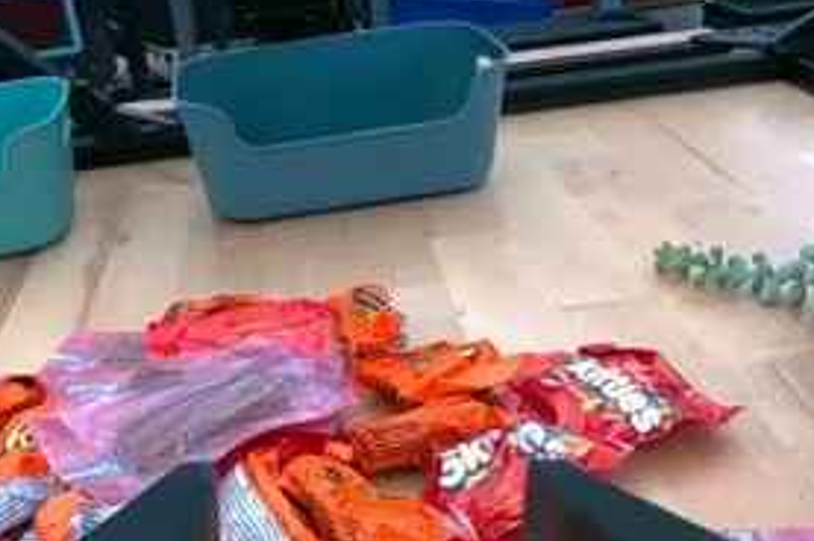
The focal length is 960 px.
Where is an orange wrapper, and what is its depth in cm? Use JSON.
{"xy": [395, 439], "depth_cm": 34.0}
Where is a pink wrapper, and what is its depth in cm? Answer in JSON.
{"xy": [148, 413], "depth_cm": 36.6}
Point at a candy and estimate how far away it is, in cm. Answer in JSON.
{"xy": [377, 527], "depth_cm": 29.1}
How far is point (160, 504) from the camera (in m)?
0.092
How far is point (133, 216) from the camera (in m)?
0.638
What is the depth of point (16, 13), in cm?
277.5
